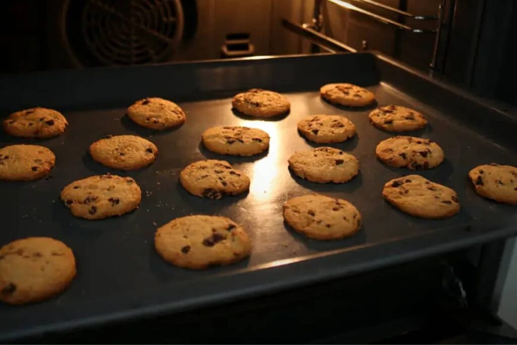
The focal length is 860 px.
- The cookie on baking sheet located at column 202, row 242 is how far from the camera? (Unit: centimeters) Just the number.
= 60.4
- Roughly how long would you say the cookie on baking sheet located at column 202, row 242 is? (Unit: centimeters) Just the number.
= 6.8
